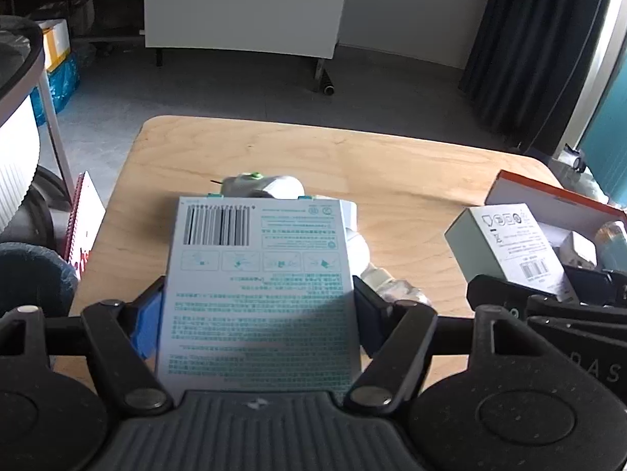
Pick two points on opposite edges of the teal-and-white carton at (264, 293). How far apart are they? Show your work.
Actual size ≈ 6.7 cm
Edges: (162, 300), (352, 288)
Apparent size = sqrt((352 - 162)^2 + (300 - 288)^2) = 190 px
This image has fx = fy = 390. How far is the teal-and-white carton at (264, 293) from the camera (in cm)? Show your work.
Distance = focal length * actual size / apparent size = 390 * 6.7 / 190 = 13.8 cm
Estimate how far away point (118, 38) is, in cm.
118.1
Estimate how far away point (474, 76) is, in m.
1.399
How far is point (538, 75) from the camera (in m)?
1.019
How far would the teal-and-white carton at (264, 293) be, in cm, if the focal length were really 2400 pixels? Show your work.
Distance = focal length * actual size / apparent size = 2400 * 6.7 / 190 = 84.6 cm
